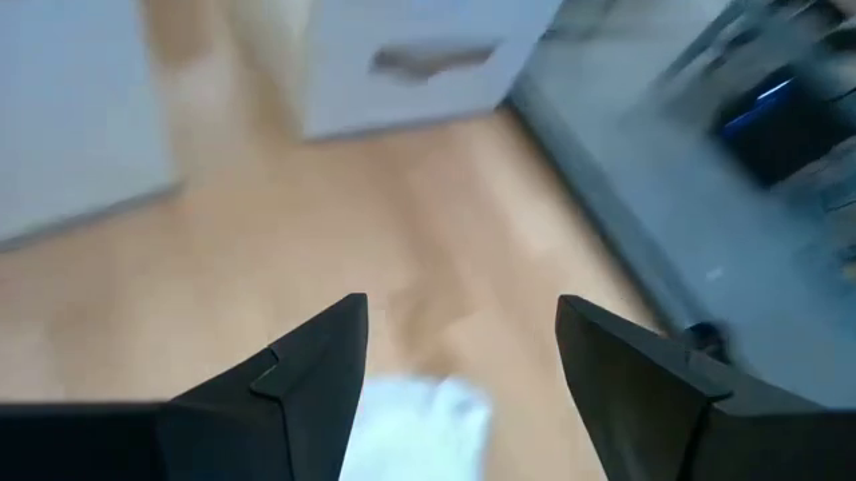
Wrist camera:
Query: Sideways adjustment for the white fabric at column 423, row 416?
Result: Roughly 1.4 centimeters left.
Query: If the hand keeps moving straight where it points, how far until the fingertips are level with the white fabric at column 423, row 416?
Result: The white fabric at column 423, row 416 is 18.9 centimeters ahead.
Query: For the gripper to line up with the white fabric at column 423, row 416, what vertical move in the gripper frame is needed?
Result: Should be 20.9 centimeters down.
